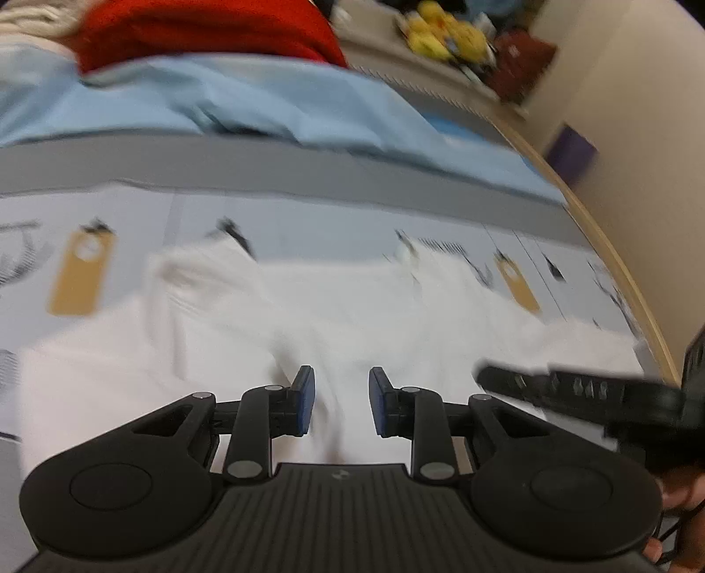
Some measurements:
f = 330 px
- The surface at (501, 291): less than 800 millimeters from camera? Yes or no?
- yes
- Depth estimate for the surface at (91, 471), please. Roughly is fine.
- ~47 millimeters
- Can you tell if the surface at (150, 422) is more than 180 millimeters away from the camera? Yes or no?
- no
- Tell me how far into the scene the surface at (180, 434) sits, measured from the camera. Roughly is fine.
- ~69 millimeters
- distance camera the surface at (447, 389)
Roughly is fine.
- ~329 millimeters
